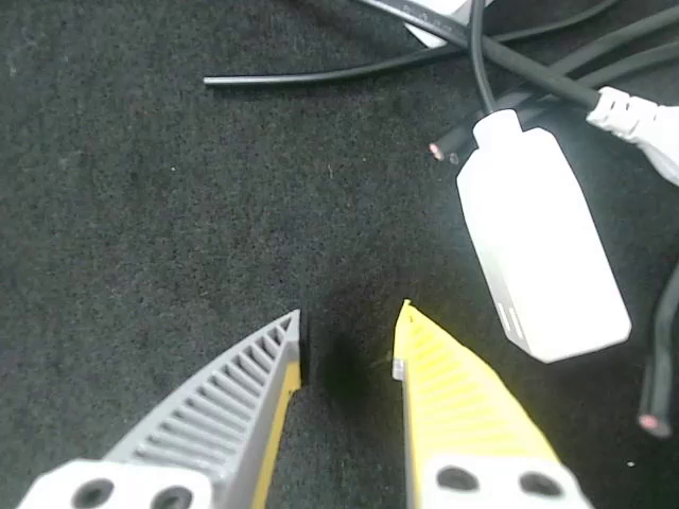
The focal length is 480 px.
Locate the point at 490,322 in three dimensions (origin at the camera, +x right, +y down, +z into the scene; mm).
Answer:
(44, 20, 131)

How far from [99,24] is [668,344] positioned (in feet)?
0.60

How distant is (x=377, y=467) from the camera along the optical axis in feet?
0.43

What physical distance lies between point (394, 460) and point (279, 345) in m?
0.05

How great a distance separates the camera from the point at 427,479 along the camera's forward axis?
7.2 cm

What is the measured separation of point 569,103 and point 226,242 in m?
0.10

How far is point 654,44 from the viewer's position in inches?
5.25

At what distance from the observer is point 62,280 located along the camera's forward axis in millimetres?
142

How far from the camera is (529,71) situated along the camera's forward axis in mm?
122

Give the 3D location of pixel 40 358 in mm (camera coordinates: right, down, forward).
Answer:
(-84, 32, 141)

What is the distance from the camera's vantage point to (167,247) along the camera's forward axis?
5.52 inches

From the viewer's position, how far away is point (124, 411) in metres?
0.14

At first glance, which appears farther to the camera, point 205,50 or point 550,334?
point 205,50

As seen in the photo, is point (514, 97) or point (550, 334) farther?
point (514, 97)

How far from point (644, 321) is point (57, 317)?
0.535 ft

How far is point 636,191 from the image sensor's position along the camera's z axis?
5.14 inches

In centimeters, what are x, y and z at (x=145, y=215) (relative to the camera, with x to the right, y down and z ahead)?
(-5.3, -1.0, 14.1)

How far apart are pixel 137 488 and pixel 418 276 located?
3.42 inches

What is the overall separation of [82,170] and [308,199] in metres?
0.07

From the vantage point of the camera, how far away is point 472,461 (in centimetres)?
7.5

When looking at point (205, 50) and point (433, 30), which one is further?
point (205, 50)
